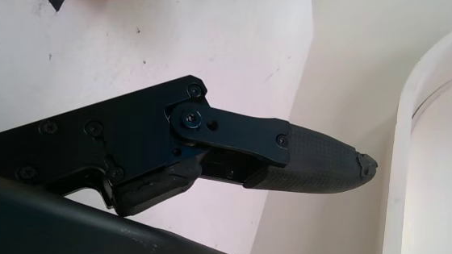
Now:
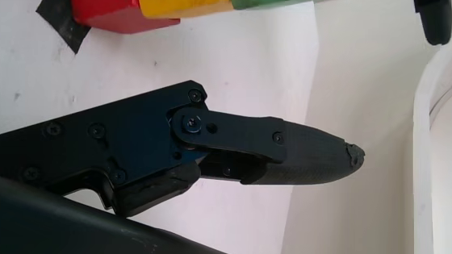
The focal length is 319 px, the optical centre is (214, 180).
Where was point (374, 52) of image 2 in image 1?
[369, 47]
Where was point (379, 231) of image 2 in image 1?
[354, 222]
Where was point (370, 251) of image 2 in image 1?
[343, 240]
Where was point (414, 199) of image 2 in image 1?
[389, 193]
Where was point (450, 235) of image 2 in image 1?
[420, 231]
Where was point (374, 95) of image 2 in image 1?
[363, 90]
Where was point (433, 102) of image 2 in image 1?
[420, 102]
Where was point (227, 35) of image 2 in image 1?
[216, 12]
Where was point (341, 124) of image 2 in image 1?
[328, 116]
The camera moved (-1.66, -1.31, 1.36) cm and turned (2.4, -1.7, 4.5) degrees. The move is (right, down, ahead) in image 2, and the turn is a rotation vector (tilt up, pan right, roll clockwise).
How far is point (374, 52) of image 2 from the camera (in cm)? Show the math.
Same point in image 1: (369, 47)
Lens distortion: small
Without the rotation = (369, 47) rotated by (-2.4, 1.7, -4.5) degrees = (368, 49)
Shift in x = 368 - 374 = -6 px, too small to triangulate
Depth ~ 98.4 cm
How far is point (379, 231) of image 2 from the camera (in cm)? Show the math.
Same point in image 1: (354, 222)
Lens distortion: small
Without the rotation = (354, 222) rotated by (-2.4, 1.7, -4.5) degrees = (370, 225)
Shift in x = 370 - 379 = -9 px, too small to triangulate
Depth ~ 74.2 cm
